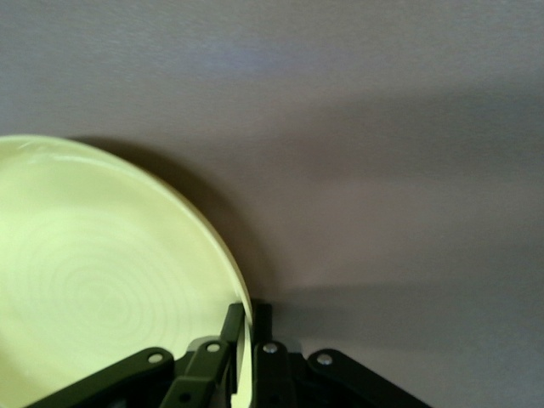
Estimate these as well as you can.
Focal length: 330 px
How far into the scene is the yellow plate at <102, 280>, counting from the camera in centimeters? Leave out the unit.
17.1

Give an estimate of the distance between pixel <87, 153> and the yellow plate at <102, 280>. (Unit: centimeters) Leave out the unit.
6.8

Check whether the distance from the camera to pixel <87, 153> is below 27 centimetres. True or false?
true

